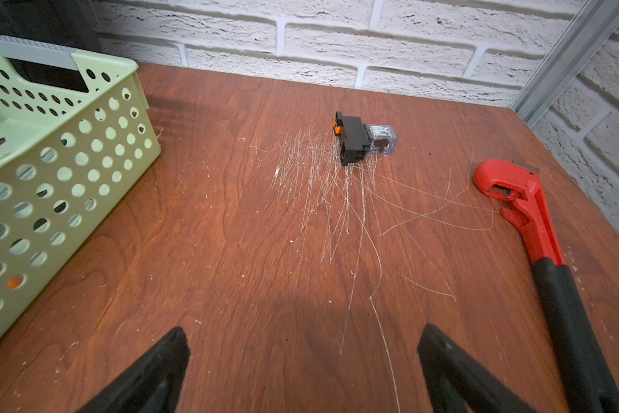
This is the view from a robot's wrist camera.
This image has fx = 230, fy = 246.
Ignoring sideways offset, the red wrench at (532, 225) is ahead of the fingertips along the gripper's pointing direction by 0.119 m.
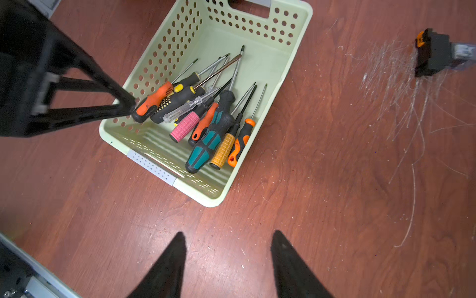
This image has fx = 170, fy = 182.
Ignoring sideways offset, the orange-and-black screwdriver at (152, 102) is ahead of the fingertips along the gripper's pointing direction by 0.222 m.
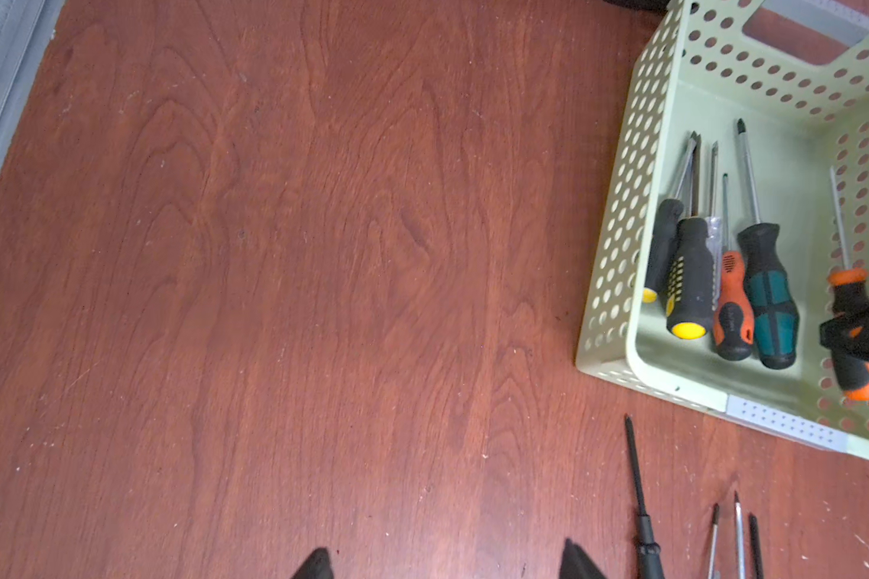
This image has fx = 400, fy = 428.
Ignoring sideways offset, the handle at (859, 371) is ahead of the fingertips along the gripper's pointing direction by 0.154 m.
